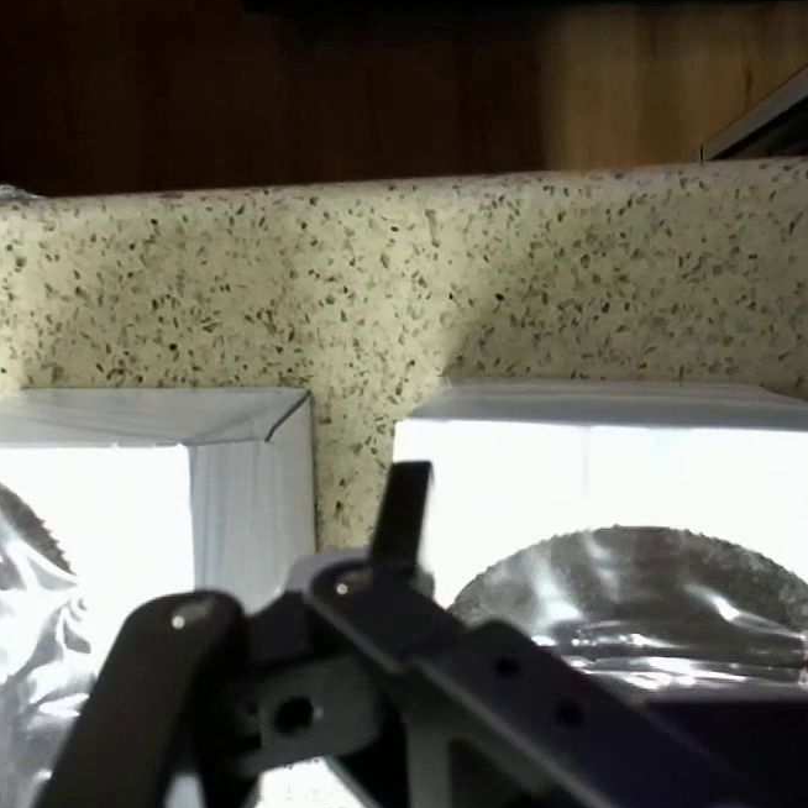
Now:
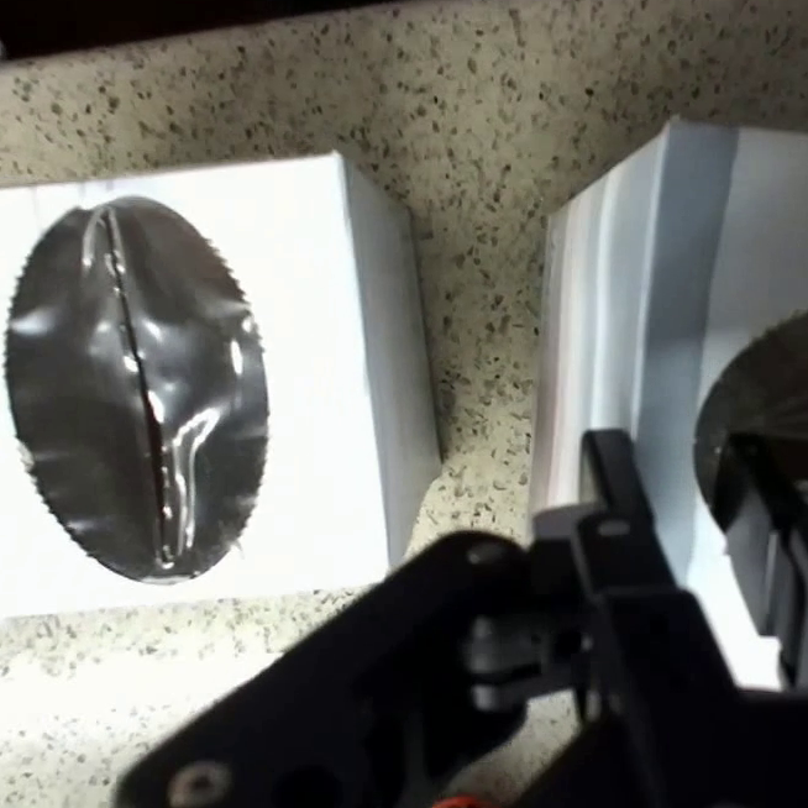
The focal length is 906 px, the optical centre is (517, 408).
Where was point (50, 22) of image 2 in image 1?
[38, 40]
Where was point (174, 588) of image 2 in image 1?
out of view
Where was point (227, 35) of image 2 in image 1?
[143, 205]
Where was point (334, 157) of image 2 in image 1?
[178, 442]
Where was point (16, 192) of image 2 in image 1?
out of view
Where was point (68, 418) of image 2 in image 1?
out of view
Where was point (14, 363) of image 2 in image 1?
out of view
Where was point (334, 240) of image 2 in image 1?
[172, 527]
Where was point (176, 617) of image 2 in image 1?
hidden
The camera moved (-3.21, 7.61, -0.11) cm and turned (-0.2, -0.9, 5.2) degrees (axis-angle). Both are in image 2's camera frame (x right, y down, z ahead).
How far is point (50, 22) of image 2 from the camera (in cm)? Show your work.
Match in image 1: (38, 40)
Lens distortion: small
Without the rotation = (38, 40) rotated by (0.2, 0.9, -5.2) degrees = (24, 83)
Shift in y = 83 − 22 = 61 px
Pixels from centre = 83 − 408 = -325 px
Depth = (focal length × move down − pixels from centre × move ahead) / shift = (906 × 7.61 − (-325) × (-0.11)) / 61 = (6894.66 − 35.75) / 61 = 6858.91 / 61 = 112.4 cm
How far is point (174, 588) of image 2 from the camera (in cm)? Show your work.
Match in image 1: out of view, so can't triangulate
Estimated depth ≈ 23.2 cm
